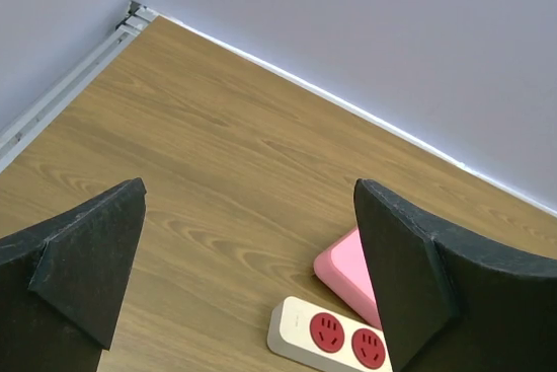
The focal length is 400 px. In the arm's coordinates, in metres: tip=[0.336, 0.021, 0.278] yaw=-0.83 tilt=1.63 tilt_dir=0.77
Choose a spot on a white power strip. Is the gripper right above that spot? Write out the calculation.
White power strip: pixel (308, 335)
Going straight down, the gripper lands at: (146, 362)
Offset right in the image: about 0.138 m
Offset up in the image: about 0.028 m
Image right, in the arm's axes = (cos(yaw), sin(yaw)) = (cos(-0.83), sin(-0.83)) = (0.675, -0.738)
Image up, in the arm's axes = (-sin(yaw), cos(yaw)) = (0.738, 0.675)
Move = offset right * image right + offset up * image up = 0.138 * (0.675, -0.738) + 0.028 * (0.738, 0.675) = (0.114, -0.083) m
Goal = tip + move = (0.336, 0.021) + (0.114, -0.083) = (0.450, -0.062) m
Length of the move = sqrt(0.114^2 + (-0.083)^2) = 0.141 m
Lined up (within 0.02 m)? 0.141 >= 0.02, so no
